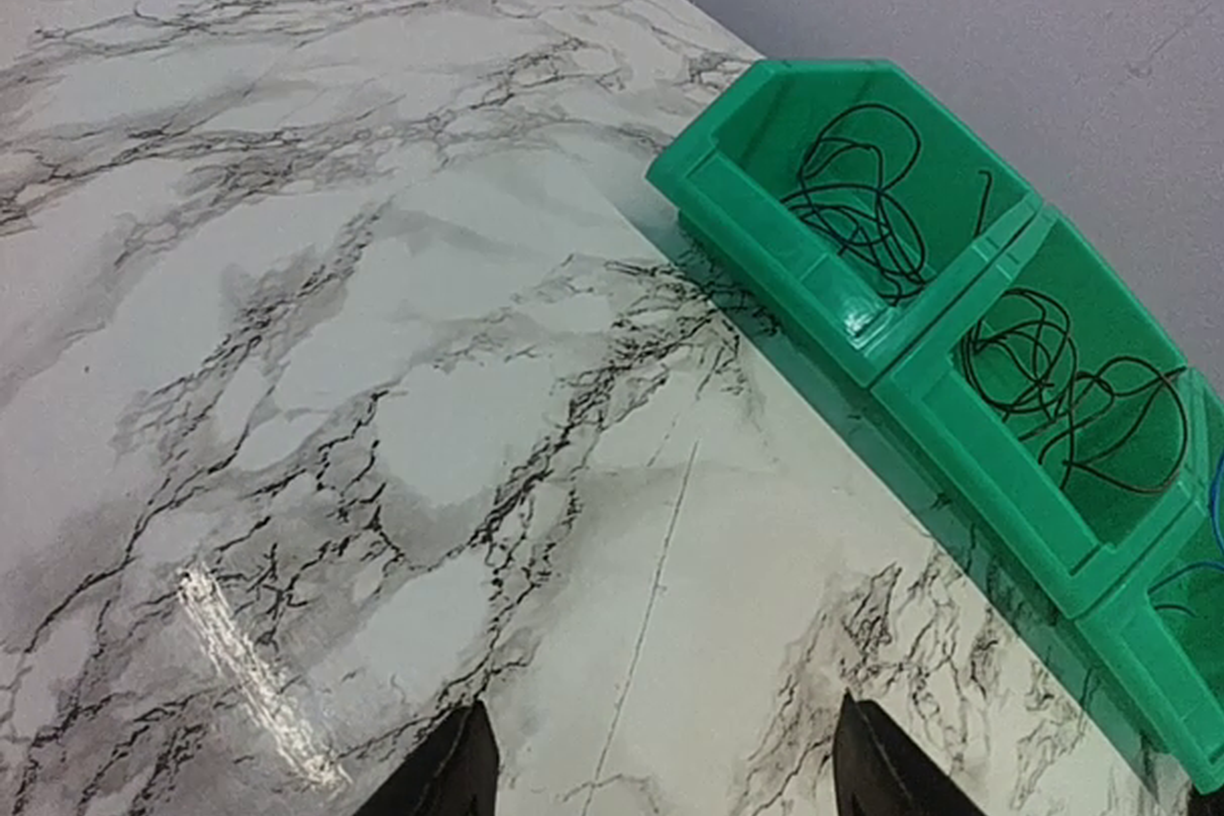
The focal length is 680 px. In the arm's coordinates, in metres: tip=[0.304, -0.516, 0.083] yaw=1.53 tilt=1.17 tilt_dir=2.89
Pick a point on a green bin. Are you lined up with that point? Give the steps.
Green bin: pixel (730, 168)
Going straight down, the gripper lands at: (541, 782)
Gap right in the picture ≈ 0.042 m
Gap up in the picture ≈ 0.208 m
Picture right, in the arm's axes = (cos(yaw), sin(yaw)) = (cos(1.53), sin(1.53)) = (0.041, 0.999)
Picture up, in the arm's axes = (-sin(yaw), cos(yaw)) = (-0.999, 0.041)
Move = gap right × picture right + gap up × picture up = 0.042 × (0.041, 0.999) + 0.208 × (-0.999, 0.041) = (-0.206, 0.050) m
Target = tip + move = (0.304, -0.516) + (-0.206, 0.050) = (0.098, -0.466) m
Length of the move = √((-0.206)² + 0.050²) = 0.212 m
Lined up (within 0.02 m)? 0.212 ≥ 0.02, so no
